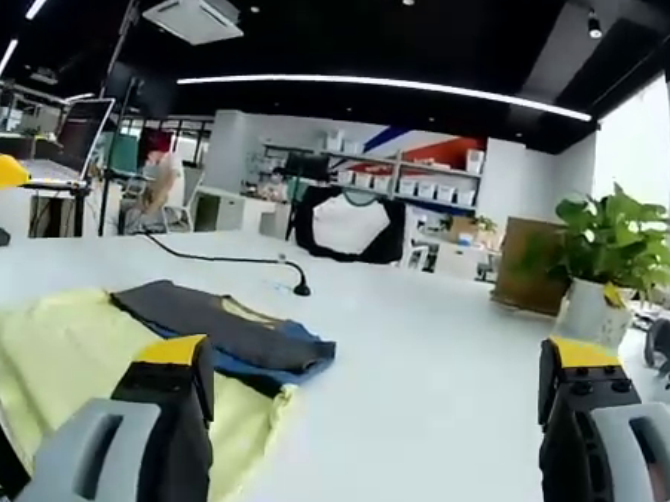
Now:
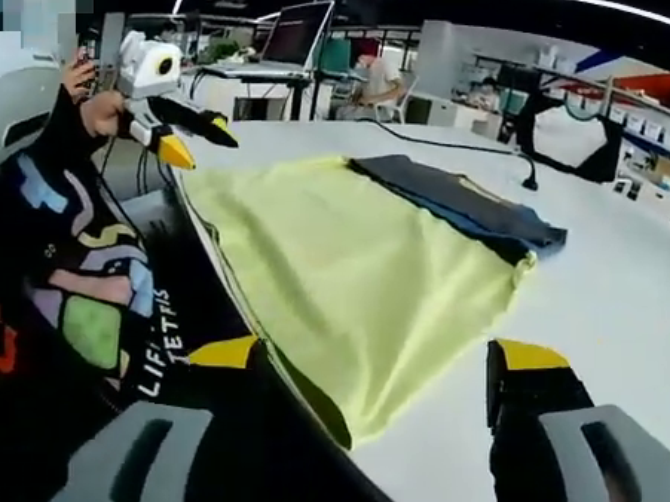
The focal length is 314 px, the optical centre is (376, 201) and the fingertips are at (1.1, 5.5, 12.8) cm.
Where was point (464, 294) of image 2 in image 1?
[219, 441]
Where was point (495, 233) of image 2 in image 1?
[250, 369]
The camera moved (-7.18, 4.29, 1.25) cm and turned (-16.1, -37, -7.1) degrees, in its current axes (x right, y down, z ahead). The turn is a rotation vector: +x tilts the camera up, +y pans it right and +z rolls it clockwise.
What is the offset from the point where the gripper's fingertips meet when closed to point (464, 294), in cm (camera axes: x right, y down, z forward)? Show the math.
Match in image 1: (219, 441)
Lens distortion: too large to triangulate
Estimated depth ≈ 22.5 cm
Right of the camera ≈ 6.7 cm
Down from the camera ≈ 7.1 cm
From the fingertips = (right, down, depth) − fingertips = (6.7, 7.1, 22.5) − (1.1, 5.5, 12.8) = (5.6, 1.6, 9.7) cm
Is that point where the fingertips would close? no
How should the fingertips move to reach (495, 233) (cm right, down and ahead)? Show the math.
Match in image 1: (250, 369)
Lens distortion: too large to triangulate
Estimated depth ≈ 32.7 cm
Right of the camera ≈ 13.1 cm
Down from the camera ≈ 3.6 cm
From the fingertips = (right, down, depth) − fingertips = (13.1, 3.6, 32.7) − (1.1, 5.5, 12.8) = (12.0, -1.9, 19.9) cm
Is that point where the fingertips would close? no
